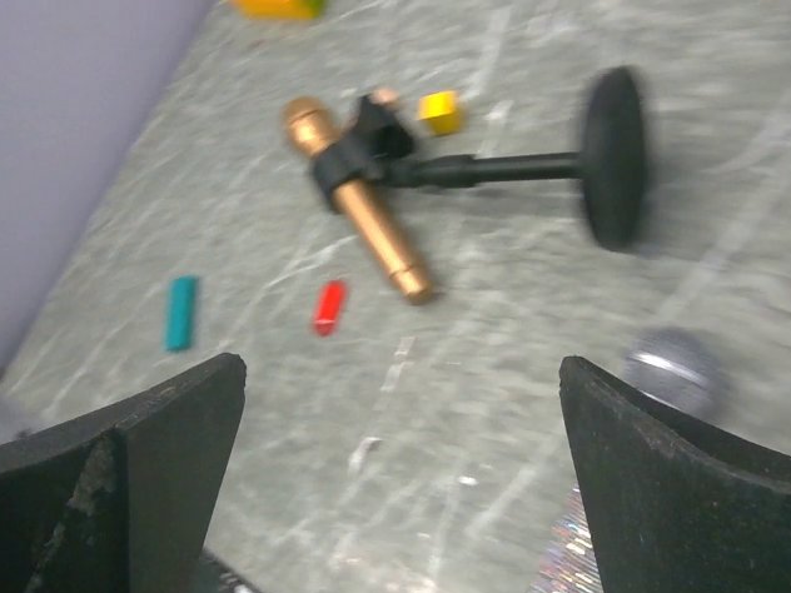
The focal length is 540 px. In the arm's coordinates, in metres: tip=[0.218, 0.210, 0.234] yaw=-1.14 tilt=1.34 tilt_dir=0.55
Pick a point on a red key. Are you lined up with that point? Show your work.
Red key: pixel (333, 293)
Going straight down, the gripper lands at: (572, 468)
Gap right in the image ≈ -0.183 m
Gap up in the image ≈ 0.153 m
Image right, in the arm's axes = (cos(yaw), sin(yaw)) = (cos(-1.14), sin(-1.14)) = (0.418, -0.909)
Image up, in the arm's axes = (-sin(yaw), cos(yaw)) = (0.909, 0.418)
Move = gap right · image right + gap up · image up = -0.183 · (0.418, -0.909) + 0.153 · (0.909, 0.418) = (0.063, 0.230) m
New position = tip + move = (0.218, 0.210) + (0.063, 0.230) = (0.281, 0.440) m
Length of the move = √(0.063² + 0.230²) = 0.238 m
Lined up (within 0.02 m)? 0.238 ≥ 0.02, so no
